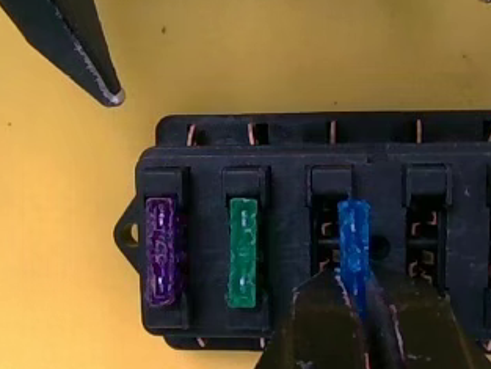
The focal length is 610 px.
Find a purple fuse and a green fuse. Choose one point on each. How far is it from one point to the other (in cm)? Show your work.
Purple fuse: pixel (162, 248), depth ≈ 11.3 cm
Green fuse: pixel (245, 252), depth ≈ 11.2 cm
Gap in the image plane ≈ 1.5 cm
Depth gap = 11.3 - 11.2 = 0.1 cm
Straight-line distance = √(gap in the image plane² + depth gap²) = √(1.5² + 0.1²) = 1.5 cm
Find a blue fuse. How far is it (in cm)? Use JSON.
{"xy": [350, 233], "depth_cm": 10.8}
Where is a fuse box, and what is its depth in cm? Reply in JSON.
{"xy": [378, 245], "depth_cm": 11.1}
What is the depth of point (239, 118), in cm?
12.7
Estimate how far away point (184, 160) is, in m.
0.115
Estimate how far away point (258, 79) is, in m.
0.130
